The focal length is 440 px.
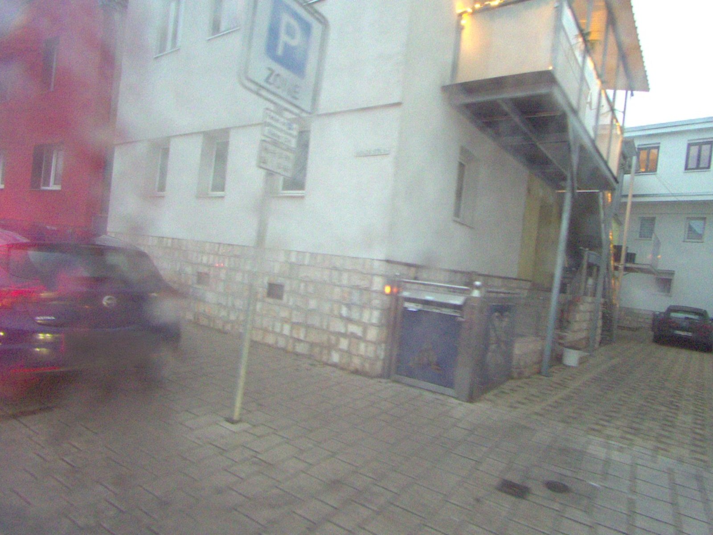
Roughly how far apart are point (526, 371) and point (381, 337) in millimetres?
2657

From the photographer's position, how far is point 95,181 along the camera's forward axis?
11.1 meters

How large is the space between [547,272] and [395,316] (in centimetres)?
719

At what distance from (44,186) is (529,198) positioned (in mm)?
13154

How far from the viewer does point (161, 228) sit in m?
9.02

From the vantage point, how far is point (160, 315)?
4.41 metres

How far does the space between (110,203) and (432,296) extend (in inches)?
331

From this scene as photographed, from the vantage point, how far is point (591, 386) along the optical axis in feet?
22.5

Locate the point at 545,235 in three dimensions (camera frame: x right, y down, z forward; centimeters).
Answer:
(496, -80, 1132)

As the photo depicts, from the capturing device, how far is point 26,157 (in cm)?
1304

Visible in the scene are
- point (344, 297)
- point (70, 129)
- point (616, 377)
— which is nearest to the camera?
point (344, 297)

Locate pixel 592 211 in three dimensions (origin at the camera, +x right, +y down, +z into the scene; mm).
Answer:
(6057, -1374, 10988)

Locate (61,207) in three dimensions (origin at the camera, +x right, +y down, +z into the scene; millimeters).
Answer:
(-7516, -1474, 11692)

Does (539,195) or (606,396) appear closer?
(606,396)

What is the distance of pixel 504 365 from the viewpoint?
6.55 m

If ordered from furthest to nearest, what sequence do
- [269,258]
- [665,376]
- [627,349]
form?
[627,349]
[665,376]
[269,258]

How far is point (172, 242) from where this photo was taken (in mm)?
8771

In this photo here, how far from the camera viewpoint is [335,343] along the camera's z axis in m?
5.99

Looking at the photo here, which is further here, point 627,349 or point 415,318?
point 627,349

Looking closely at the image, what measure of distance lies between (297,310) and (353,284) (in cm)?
111

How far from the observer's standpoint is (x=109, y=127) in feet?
36.8

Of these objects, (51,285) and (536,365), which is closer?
(51,285)

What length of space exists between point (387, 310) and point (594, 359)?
670 centimetres
